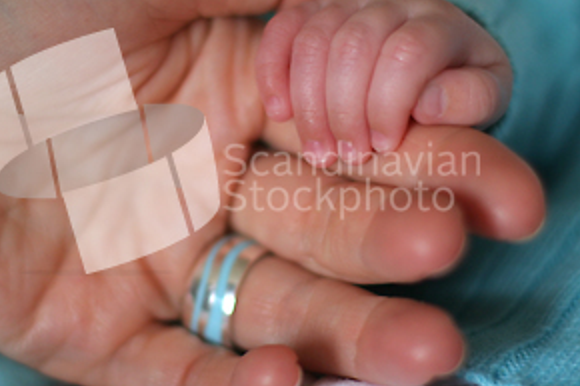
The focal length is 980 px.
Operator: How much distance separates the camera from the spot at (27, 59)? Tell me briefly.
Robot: Roughly 17.7cm.
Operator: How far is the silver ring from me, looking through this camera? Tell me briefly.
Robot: It's 18.3cm away.
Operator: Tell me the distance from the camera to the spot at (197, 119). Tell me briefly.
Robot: Roughly 19.1cm.
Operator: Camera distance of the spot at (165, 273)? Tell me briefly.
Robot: Estimated at 19.0cm.
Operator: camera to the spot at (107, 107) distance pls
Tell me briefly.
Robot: Around 18.7cm.
